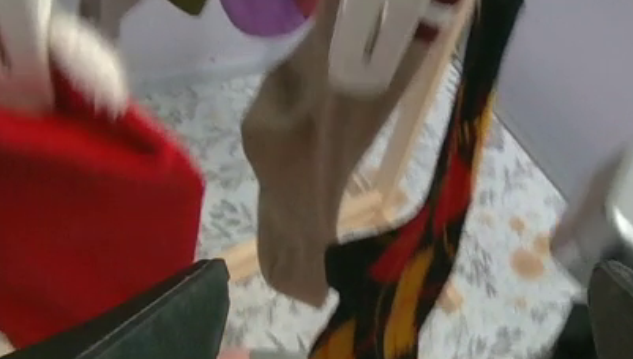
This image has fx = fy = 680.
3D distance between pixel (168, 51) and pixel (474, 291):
43.3 centimetres
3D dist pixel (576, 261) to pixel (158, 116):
64.8 centimetres
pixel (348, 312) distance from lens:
29.6 centimetres
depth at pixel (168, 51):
79.9 centimetres
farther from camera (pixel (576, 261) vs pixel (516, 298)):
pixel (516, 298)
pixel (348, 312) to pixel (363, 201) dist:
39.2 centimetres
